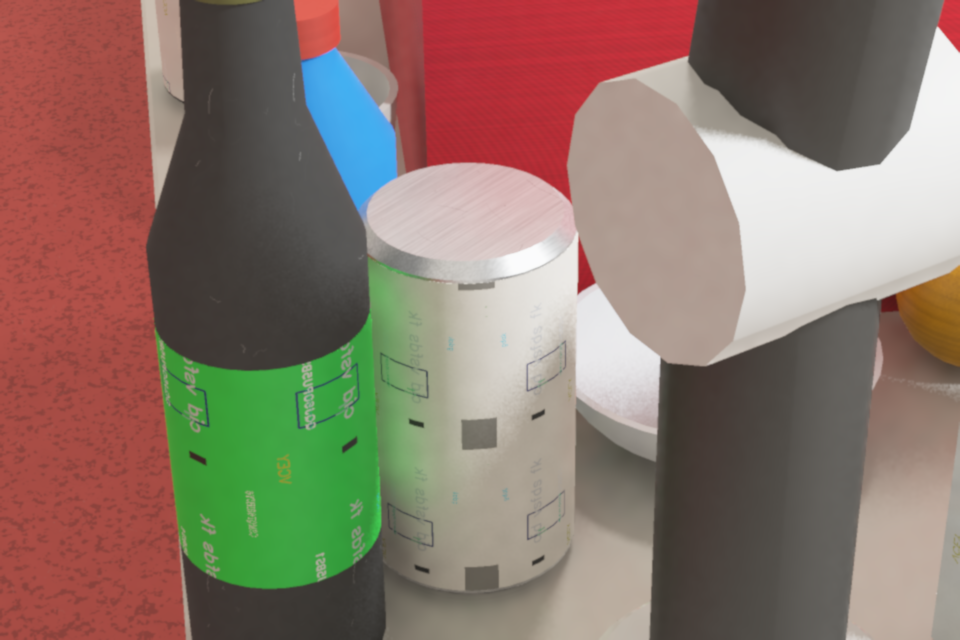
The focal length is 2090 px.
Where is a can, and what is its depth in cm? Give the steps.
Location: (473, 374)
Edges: (463, 163), (494, 591)
Size in pixels = √((494 − 463)² + (591 − 163)²) = 429 px
True size ≈ 13.3 cm
Depth = focal length × true size ÷ size in pixels = 2090 × 13.3 ÷ 429 = 64.8 cm
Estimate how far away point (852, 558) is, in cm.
53.8
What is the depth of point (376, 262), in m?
0.600
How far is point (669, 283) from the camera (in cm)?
47.2
